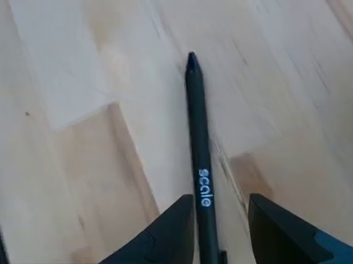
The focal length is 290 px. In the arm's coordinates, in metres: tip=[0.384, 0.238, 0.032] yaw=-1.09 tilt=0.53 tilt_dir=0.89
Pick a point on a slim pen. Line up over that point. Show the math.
Slim pen: at (203, 174)
Where the gripper would land: (234, 202)
Gap right in the picture ~ -0.015 m
Gap up in the picture ~ 0.013 m
Picture right, in the arm's axes = (cos(yaw), sin(yaw)) = (cos(-1.09), sin(-1.09)) = (0.462, -0.887)
Picture up, in the arm's axes = (-sin(yaw), cos(yaw)) = (0.887, 0.462)
Move = gap right * picture right + gap up * picture up = -0.015 * (0.462, -0.887) + 0.013 * (0.887, 0.462) = (0.005, 0.019) m
Goal = tip + move = (0.384, 0.238) + (0.005, 0.019) = (0.389, 0.257) m
Distance to move = sqrt(0.005**2 + 0.019**2) = 0.01965 m
Lined up before moving (within 0.02 m)? 0.01965 < 0.02, so yes
